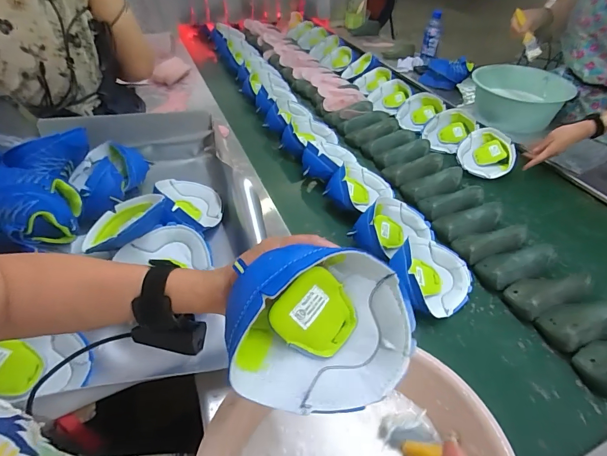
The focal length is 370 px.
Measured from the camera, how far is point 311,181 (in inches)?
38.42

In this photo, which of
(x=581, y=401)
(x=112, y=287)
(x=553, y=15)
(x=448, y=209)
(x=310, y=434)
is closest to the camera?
(x=112, y=287)

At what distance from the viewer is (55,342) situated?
541 mm

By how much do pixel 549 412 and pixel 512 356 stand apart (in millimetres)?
93

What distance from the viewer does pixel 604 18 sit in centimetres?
97.5

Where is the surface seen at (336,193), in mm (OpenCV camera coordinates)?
(79, -80, 862)

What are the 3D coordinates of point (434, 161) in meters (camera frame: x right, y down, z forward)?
(0.353, -0.177, 0.970)

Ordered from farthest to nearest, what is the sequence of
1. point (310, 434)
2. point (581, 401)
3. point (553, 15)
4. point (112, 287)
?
point (553, 15) → point (581, 401) → point (310, 434) → point (112, 287)

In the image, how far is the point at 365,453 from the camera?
17.27 inches

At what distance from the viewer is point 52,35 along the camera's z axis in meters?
0.841

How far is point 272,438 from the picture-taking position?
44.9 cm

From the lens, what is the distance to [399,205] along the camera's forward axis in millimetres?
809

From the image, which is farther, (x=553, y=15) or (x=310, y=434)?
(x=553, y=15)

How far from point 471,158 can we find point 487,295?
463 mm

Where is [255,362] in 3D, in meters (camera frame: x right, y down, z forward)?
(-0.039, 0.113, 0.318)

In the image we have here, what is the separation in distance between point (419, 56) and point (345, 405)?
168.2cm

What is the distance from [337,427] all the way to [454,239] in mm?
501

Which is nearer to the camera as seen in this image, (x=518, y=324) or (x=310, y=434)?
(x=310, y=434)

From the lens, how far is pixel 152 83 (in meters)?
1.394

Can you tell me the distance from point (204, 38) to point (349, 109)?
1154 mm

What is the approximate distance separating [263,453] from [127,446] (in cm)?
20.7

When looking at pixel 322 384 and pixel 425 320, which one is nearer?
pixel 322 384

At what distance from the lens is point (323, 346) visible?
1.098 ft
